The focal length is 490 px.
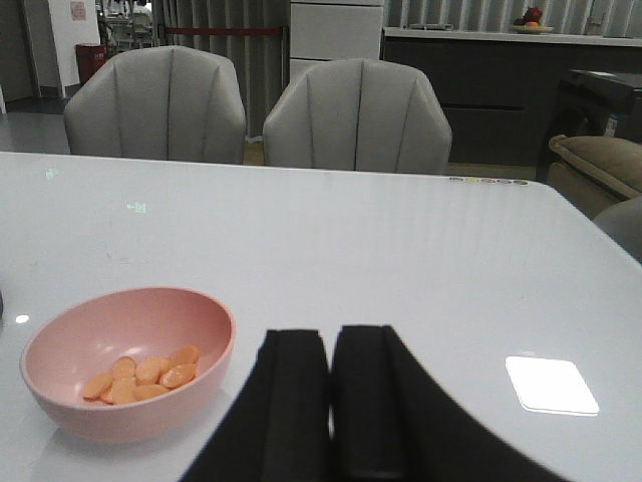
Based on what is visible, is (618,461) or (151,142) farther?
(151,142)

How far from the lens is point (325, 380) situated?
9.9 cm

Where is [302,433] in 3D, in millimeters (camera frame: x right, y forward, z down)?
(-3, 82, 34)

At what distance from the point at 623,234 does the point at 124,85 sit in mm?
1211

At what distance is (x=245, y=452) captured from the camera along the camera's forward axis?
0.240ft

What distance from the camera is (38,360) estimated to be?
330 millimetres

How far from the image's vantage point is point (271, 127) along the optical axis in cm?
122.7

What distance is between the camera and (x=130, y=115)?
1.354 metres

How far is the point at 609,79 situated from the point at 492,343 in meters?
1.617

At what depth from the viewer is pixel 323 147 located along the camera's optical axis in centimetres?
131.4

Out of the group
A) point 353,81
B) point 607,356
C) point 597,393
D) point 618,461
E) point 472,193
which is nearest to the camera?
point 618,461

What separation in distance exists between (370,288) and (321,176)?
0.392 m

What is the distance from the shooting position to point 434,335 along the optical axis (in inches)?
17.72

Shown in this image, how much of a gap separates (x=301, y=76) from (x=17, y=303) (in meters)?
0.973

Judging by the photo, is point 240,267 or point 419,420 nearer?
point 419,420

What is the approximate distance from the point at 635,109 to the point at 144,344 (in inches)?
65.12

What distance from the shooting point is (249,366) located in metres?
0.402

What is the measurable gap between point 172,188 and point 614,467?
66.8 centimetres

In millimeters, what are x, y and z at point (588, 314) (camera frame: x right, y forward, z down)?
(269, 496, 85)

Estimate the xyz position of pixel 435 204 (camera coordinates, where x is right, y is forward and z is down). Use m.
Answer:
(0.182, 0.765, -0.039)

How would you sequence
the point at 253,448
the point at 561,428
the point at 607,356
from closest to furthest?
1. the point at 253,448
2. the point at 561,428
3. the point at 607,356

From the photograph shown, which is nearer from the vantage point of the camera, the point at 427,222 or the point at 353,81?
the point at 427,222

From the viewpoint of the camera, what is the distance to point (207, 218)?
68.2 cm
